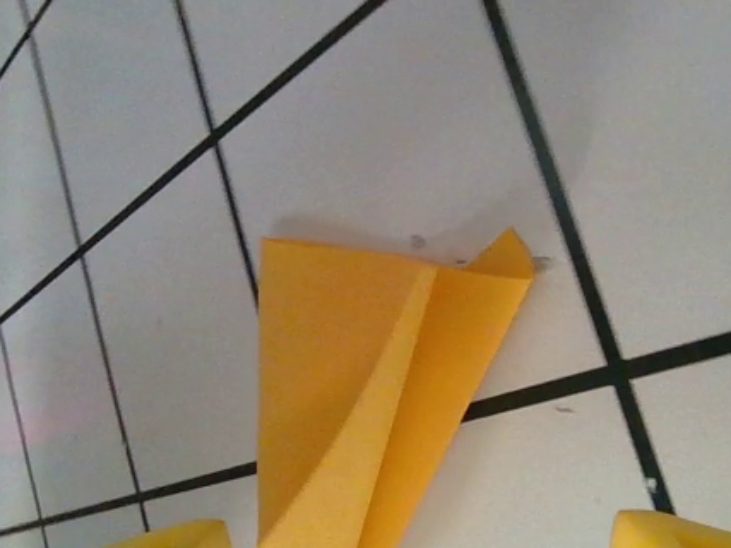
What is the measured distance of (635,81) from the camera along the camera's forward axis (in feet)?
0.407

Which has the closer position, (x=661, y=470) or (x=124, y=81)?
(x=661, y=470)

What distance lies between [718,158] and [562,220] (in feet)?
0.102

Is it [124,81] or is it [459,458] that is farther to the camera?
[124,81]

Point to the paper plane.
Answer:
[351, 432]

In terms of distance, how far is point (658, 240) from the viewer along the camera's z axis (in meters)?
0.122

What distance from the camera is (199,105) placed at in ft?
0.712

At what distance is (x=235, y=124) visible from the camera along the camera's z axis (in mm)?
206

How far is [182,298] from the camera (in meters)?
0.230

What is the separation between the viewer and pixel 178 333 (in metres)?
0.232

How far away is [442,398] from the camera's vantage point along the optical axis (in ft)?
0.508

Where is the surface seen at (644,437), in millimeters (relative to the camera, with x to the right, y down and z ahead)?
(54, 31, 126)

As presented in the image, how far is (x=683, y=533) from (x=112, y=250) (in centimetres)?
23.0

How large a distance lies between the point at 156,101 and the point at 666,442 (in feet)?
0.625

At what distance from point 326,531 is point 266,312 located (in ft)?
0.208

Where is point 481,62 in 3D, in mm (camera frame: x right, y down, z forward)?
(25, -46, 147)

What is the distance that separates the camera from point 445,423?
155 millimetres

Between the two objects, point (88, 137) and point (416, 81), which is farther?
point (88, 137)
